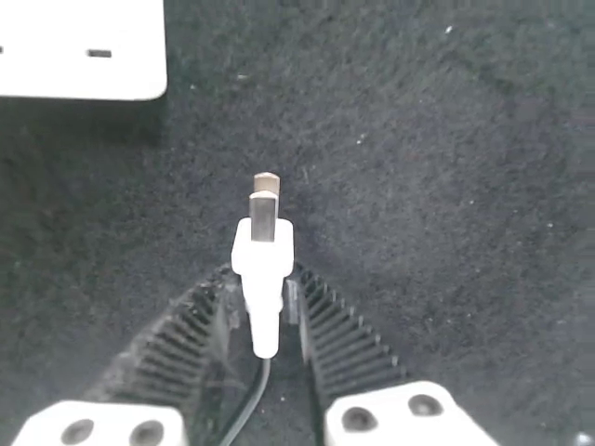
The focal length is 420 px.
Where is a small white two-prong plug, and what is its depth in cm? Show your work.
Pixel: (262, 249)
Edges: (262, 173), (262, 358)
Apparent size = 358 - 173 = 185 px
Real size ≈ 5.2 cm
Depth = focal length × real size / apparent size = 420 × 5.2 / 185 = 11.8 cm
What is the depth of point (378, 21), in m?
0.108
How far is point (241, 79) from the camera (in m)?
0.109
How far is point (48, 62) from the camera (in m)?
0.095
